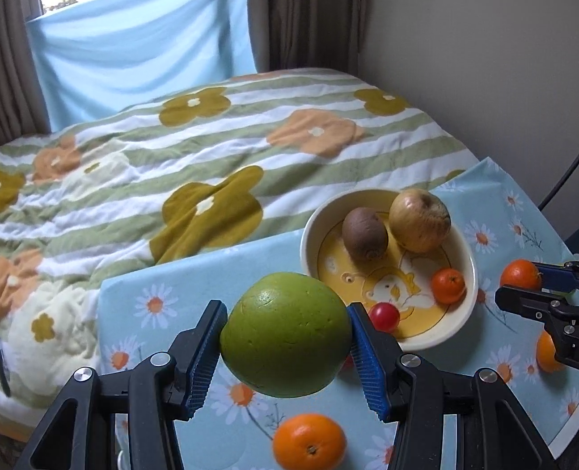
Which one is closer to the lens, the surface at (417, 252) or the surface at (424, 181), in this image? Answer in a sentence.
The surface at (417, 252) is closer to the camera.

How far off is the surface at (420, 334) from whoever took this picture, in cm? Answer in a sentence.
That's 23.9 cm.

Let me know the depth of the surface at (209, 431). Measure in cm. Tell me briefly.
19.1 cm.

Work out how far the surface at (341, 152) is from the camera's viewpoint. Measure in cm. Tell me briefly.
Depth: 72.7 cm.

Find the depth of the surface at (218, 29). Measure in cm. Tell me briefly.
Maybe 107.3 cm.

